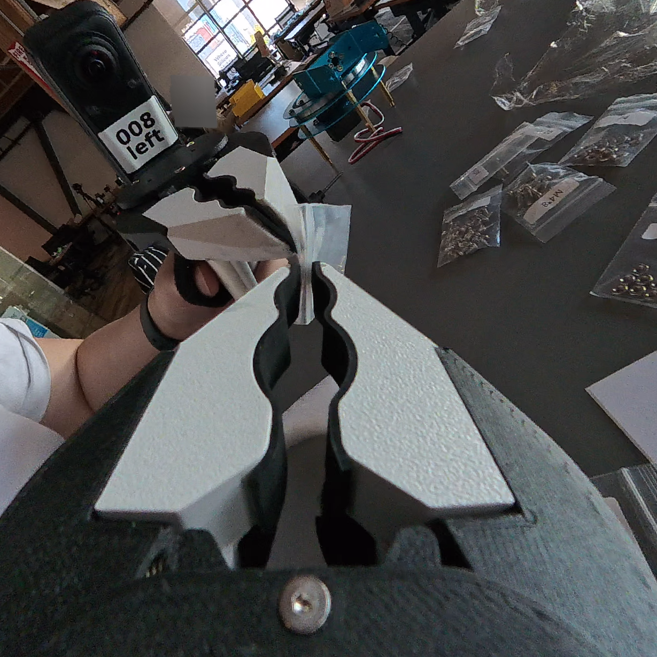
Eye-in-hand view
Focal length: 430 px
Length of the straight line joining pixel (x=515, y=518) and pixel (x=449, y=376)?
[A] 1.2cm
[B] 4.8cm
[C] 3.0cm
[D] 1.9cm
[C]

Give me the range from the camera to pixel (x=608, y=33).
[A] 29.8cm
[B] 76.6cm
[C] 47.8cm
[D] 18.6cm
[A]

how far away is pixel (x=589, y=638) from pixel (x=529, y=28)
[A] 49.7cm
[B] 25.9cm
[A]

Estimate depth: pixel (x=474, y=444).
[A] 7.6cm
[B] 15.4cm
[A]

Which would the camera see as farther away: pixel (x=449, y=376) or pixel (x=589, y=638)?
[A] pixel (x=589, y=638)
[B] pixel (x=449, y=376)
[B]

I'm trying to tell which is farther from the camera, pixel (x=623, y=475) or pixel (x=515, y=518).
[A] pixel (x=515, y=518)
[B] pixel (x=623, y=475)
[B]

